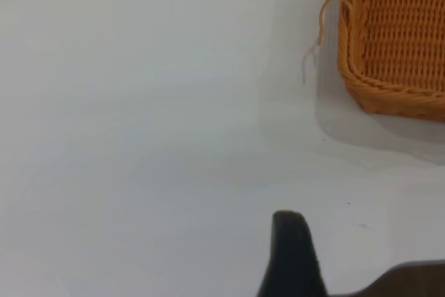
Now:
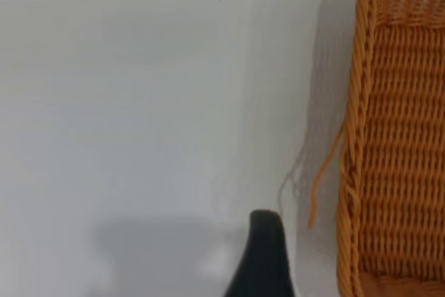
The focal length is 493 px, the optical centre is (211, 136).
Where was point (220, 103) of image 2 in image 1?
[258, 7]
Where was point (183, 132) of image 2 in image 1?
[230, 25]
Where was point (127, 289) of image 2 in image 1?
[185, 121]
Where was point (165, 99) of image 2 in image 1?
[217, 5]
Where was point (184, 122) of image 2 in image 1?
[231, 19]
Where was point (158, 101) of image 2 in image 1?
[212, 6]
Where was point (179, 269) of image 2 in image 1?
[225, 110]
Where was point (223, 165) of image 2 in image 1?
[259, 45]
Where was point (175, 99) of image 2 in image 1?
[224, 5]
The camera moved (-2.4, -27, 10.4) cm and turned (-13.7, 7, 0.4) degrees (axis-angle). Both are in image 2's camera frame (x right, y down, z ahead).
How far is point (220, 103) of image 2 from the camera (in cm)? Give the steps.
In image 1: (258, 7)
Lens distortion: small
Corrected for the turn = (258, 7) rotated by (13.7, -7, -0.4) degrees = (198, -130)
Shift in y = -130 − 103 = -233 px
Pixels from centre = -130 − 136 = -266 px
Depth = (focal length × move down − pixels from centre × move ahead) ÷ shift = (493 × (-27) − (-266) × 10.4) ÷ (-233) = (-13311 − (-2766.4)) ÷ (-233) = -10544.6 ÷ (-233) = 45.3 cm
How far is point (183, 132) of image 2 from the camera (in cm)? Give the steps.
In image 1: (230, 25)
Lens distortion: small
Corrected for the turn = (230, 25) rotated by (13.7, -7, -0.4) degrees = (167, -109)
Shift in y = -109 − 132 = -241 px
Pixels from centre = -109 − 136 = -245 px
Depth = (focal length × move down − pixels from centre × move ahead) ÷ shift = (493 × (-27) − (-245) × 10.4) ÷ (-241) = (-13311 − (-2548)) ÷ (-241) = -10763 ÷ (-241) = 44.7 cm
